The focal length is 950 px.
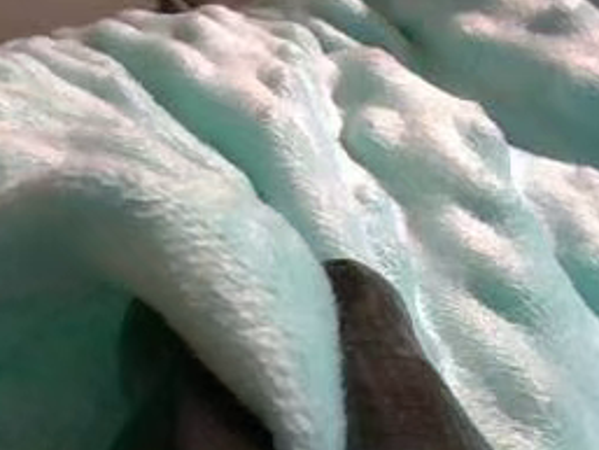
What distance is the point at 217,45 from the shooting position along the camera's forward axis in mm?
153

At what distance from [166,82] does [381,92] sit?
3.6 cm

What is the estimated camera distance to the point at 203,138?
0.128 m

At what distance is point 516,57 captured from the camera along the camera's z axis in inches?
6.60

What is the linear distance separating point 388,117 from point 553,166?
28mm

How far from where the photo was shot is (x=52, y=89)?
0.126m

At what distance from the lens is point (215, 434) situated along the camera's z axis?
2.57 inches

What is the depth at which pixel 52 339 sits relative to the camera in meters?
0.095

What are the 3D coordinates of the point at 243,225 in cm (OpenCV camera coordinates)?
(-0.4, 0.0, 7.6)

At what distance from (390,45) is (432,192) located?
0.053m

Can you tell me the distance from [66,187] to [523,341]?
0.062m

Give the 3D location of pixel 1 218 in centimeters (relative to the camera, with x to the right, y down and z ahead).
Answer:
(-2.8, -0.1, 8.7)

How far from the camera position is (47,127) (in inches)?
4.40

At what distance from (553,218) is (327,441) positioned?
0.271 feet

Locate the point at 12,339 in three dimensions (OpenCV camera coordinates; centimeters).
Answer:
(-3.0, 1.2, 9.6)

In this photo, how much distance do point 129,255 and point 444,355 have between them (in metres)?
0.050

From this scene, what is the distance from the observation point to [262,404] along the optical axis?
0.218 feet

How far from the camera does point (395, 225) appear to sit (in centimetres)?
13.0
